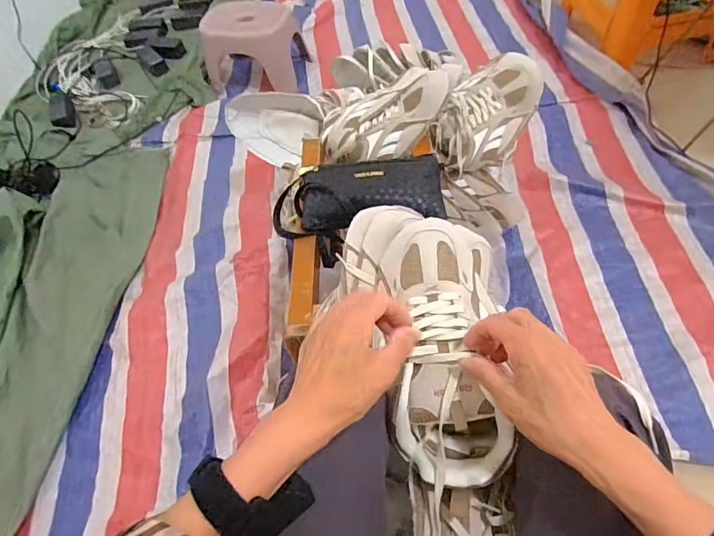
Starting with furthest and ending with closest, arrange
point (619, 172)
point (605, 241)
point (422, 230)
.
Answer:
point (619, 172)
point (605, 241)
point (422, 230)

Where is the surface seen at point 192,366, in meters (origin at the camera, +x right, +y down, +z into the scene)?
(-0.332, 0.200, 0.907)

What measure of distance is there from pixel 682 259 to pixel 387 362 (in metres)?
0.906

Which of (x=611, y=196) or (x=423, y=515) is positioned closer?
(x=423, y=515)

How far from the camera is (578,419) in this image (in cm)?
27.9

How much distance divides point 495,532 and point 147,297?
85.7 centimetres

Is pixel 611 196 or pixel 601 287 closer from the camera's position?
pixel 601 287

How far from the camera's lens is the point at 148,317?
0.962m

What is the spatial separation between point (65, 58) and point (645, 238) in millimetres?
1883

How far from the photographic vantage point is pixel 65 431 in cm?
84.6

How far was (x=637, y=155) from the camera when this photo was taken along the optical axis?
1.064 metres

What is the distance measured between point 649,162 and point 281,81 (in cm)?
106.5

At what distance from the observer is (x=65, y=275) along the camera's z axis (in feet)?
3.431

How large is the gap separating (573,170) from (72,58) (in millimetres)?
1673

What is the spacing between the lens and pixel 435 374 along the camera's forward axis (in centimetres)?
39.1

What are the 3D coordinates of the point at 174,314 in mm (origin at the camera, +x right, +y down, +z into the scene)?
(-391, 99, 965)

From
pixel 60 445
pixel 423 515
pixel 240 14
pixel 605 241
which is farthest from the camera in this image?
pixel 240 14

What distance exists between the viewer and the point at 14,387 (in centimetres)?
88.3

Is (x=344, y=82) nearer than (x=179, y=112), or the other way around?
(x=344, y=82)

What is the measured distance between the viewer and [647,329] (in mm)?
823

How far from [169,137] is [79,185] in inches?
10.69

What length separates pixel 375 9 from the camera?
159.1cm

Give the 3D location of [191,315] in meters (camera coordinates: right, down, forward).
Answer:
(-0.352, 0.101, 0.959)
